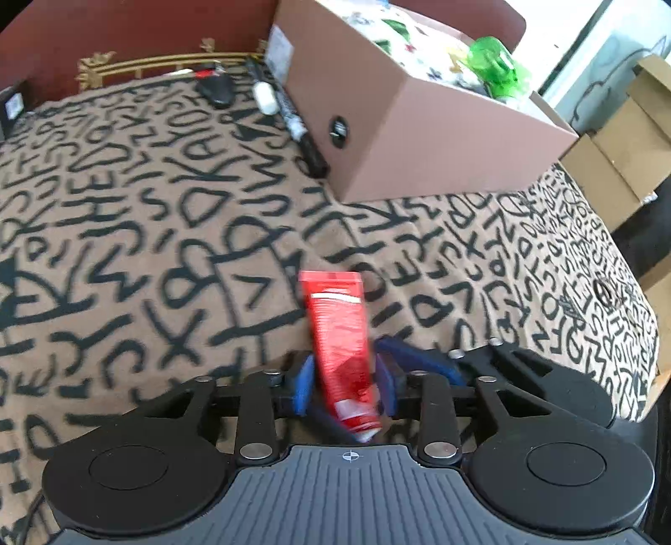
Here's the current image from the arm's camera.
1. Which is at less depth: the point at 319,340 or the box at 440,138? Write "skip" for anything that's not in the picture.
The point at 319,340.
2. At what distance from the camera does the point at 245,219 appear?
19.3 cm.
3. How far away does the red tube sit from the point where this was shot? Write "skip" for anything that's not in the picture.
15.6 cm.
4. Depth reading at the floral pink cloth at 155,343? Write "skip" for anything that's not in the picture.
skip
